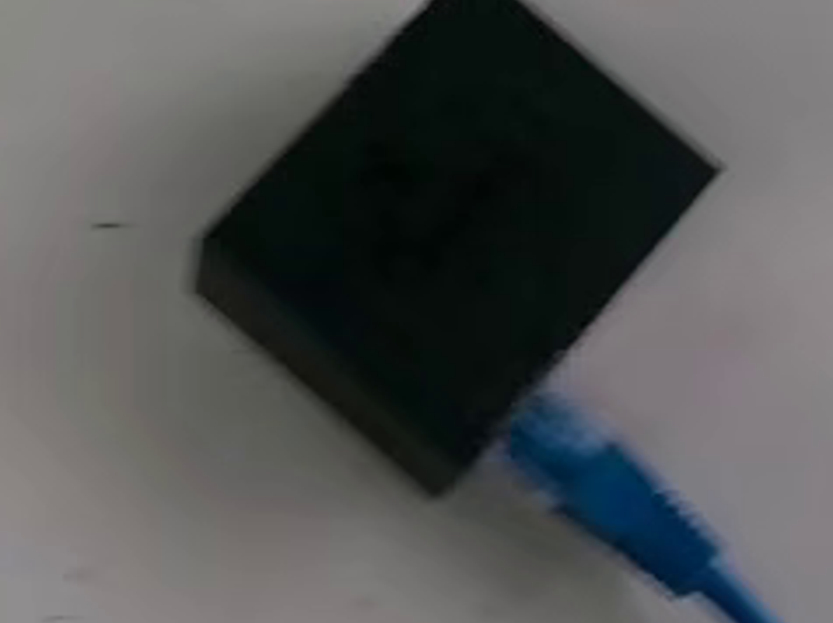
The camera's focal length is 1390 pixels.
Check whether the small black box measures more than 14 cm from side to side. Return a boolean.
False
